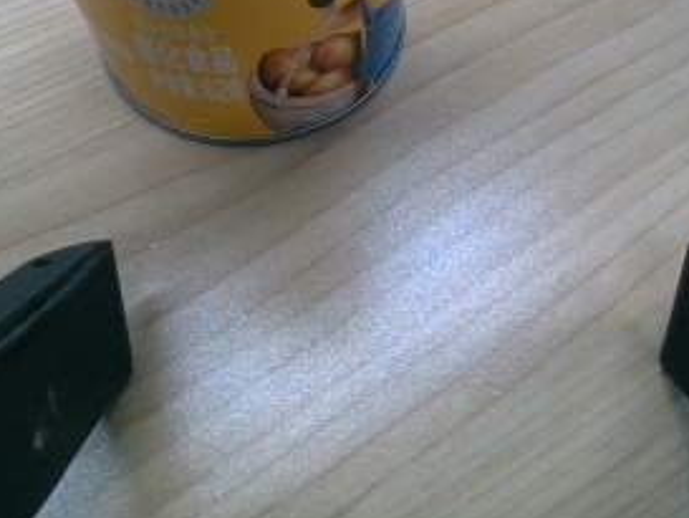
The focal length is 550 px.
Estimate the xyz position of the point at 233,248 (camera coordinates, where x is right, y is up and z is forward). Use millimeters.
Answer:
(-21, 2, 107)

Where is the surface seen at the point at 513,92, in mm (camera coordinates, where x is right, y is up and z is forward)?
(38, 37, 121)

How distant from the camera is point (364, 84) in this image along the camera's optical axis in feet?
0.375

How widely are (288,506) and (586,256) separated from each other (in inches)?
2.80

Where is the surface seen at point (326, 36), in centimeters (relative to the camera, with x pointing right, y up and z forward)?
(-0.3, 3.9, 9.7)

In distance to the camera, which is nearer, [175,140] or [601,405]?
[601,405]

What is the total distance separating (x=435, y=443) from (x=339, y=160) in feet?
0.193

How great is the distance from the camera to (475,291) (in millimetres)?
102

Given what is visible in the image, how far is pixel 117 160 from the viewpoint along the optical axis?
0.116 meters

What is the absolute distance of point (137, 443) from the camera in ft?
0.304

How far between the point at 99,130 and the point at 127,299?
40 millimetres

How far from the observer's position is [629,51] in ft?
0.412

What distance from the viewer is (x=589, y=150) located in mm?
115

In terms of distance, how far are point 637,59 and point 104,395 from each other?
0.130 metres

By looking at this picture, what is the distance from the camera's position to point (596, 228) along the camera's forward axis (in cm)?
10.7

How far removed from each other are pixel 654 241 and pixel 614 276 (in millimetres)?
12

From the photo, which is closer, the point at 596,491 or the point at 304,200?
the point at 596,491

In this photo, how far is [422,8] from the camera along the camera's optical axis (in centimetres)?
13.2

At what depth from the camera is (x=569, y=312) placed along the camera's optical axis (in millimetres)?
100

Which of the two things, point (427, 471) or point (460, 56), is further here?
point (460, 56)

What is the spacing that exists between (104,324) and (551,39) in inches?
4.47
